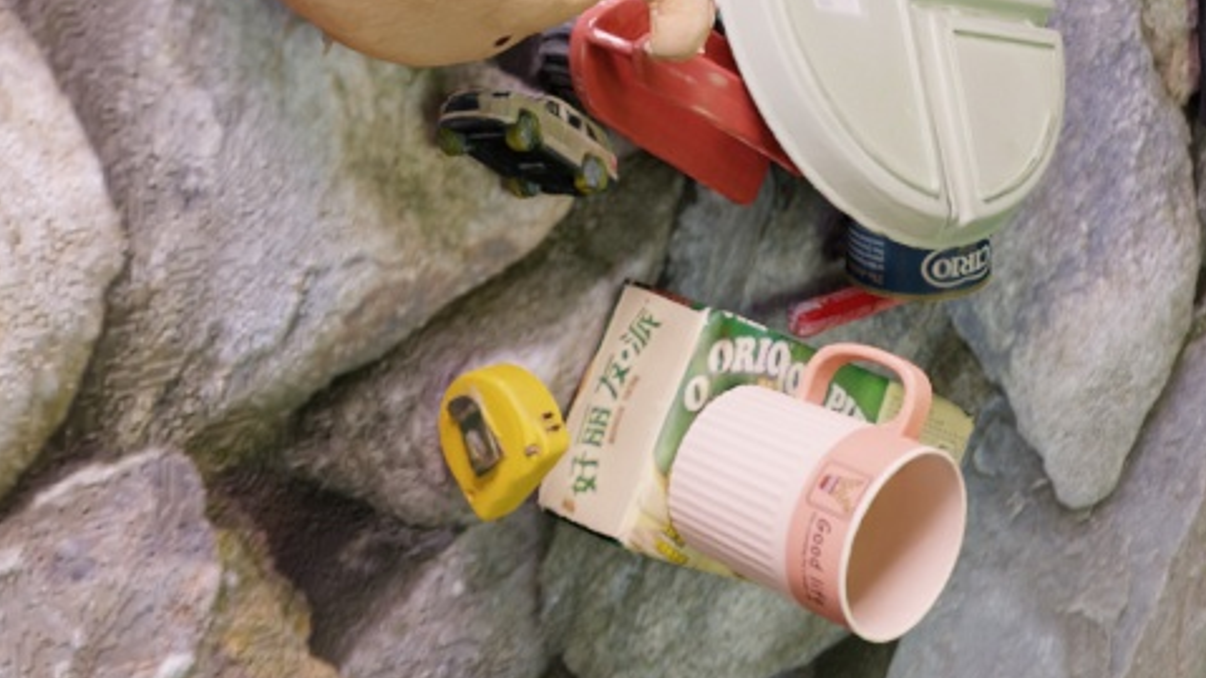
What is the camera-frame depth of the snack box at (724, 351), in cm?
111.8
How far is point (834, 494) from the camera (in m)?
0.968
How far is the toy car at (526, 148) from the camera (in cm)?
96.4
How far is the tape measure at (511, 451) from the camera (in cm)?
97.0
